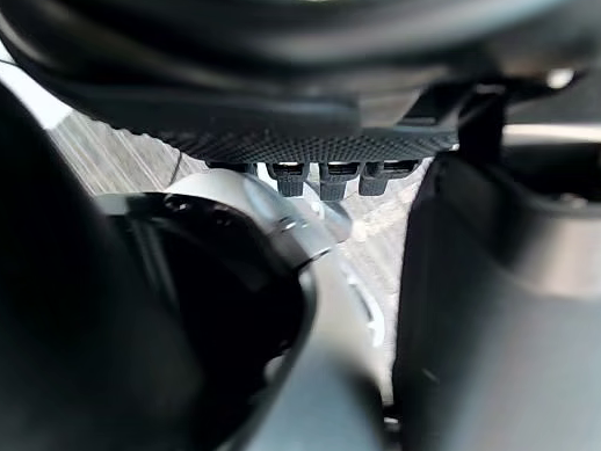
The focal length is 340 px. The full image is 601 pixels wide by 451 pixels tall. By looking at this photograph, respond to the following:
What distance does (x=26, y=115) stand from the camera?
0.212 ft

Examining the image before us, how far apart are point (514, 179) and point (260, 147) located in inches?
1.93

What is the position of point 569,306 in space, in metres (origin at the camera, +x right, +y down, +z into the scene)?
(0.034, 0.010, 0.042)

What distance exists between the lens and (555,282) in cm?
4.2

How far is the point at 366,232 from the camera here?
27.34 inches

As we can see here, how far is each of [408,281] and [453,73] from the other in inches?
1.27

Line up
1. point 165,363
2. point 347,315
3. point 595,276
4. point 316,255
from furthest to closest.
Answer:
point 316,255 → point 347,315 → point 165,363 → point 595,276

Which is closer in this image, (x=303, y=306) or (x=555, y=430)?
(x=555, y=430)

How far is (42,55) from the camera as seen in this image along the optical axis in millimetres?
52

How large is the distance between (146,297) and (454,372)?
57 mm

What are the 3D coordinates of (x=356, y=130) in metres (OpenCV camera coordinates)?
(0.010, -0.017, 0.061)

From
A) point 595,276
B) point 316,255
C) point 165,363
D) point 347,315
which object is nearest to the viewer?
point 595,276

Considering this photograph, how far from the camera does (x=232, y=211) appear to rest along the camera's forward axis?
0.125m

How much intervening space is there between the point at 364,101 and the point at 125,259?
52 mm

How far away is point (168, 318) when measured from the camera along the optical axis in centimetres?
7.4

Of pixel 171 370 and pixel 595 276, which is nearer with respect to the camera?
pixel 595 276

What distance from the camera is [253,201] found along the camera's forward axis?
0.146 metres

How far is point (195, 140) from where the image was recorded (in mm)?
72

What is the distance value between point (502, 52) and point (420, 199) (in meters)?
0.022

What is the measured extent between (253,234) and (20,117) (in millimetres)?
69

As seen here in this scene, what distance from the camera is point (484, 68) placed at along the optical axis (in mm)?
46

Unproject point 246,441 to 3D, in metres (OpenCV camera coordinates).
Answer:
(-0.008, 0.031, 0.048)

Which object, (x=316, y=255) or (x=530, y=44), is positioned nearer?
(x=530, y=44)
